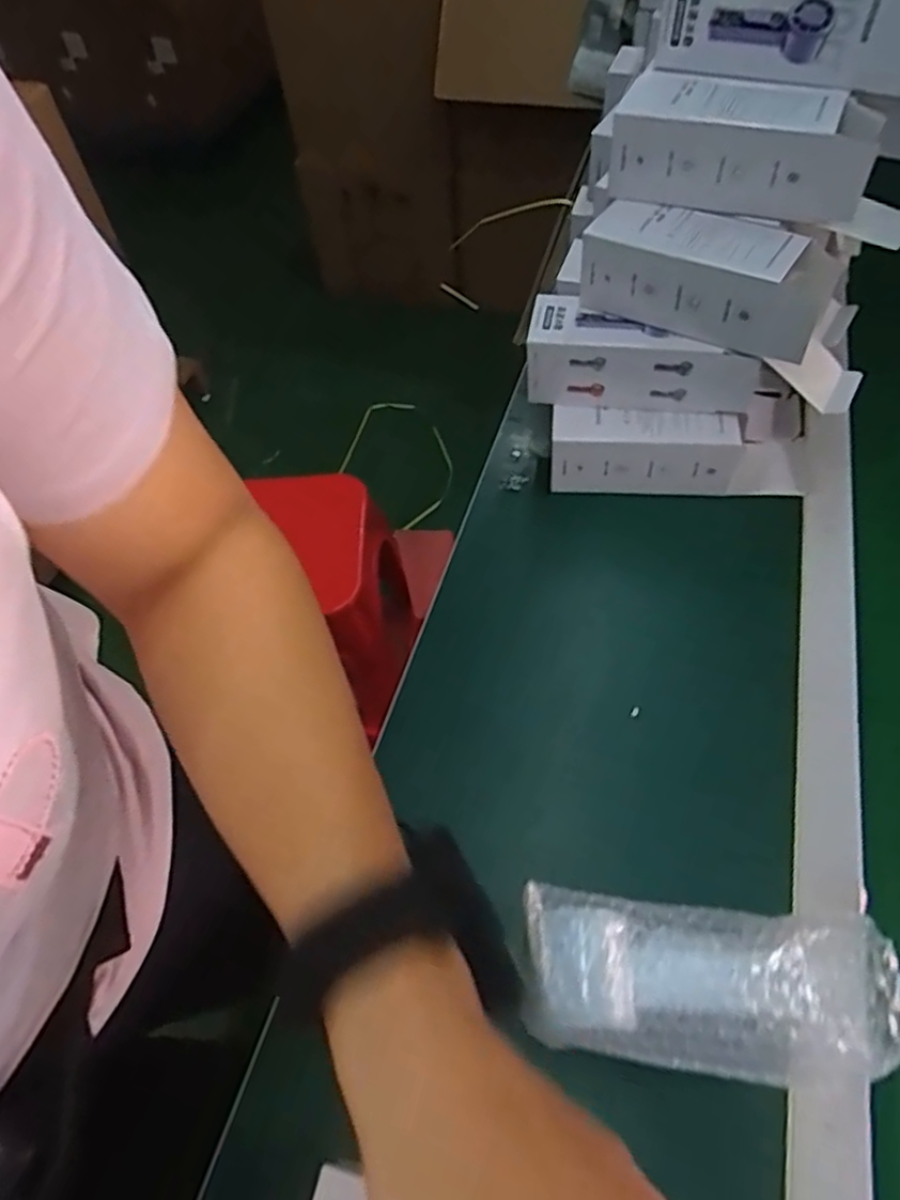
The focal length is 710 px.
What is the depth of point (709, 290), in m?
0.543
